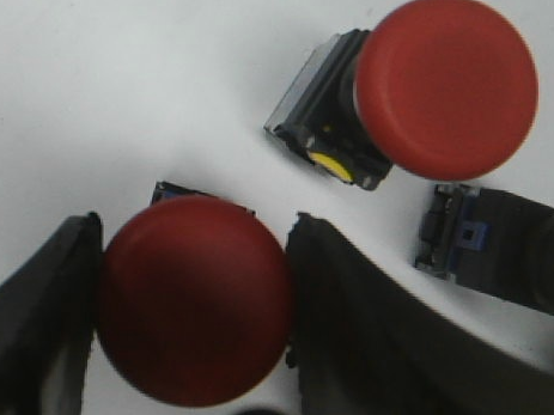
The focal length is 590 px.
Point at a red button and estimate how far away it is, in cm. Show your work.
Location: (446, 80)
Endpoints: (355, 87), (536, 87)
Apparent size = 536 - 355 = 181 px
Real size ≈ 3.8 cm
Distance from the camera = focal length × real size / apparent size = 590 × 3.8 / 181 = 12.4 cm
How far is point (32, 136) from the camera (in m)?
0.181
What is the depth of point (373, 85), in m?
0.119
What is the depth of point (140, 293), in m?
0.110
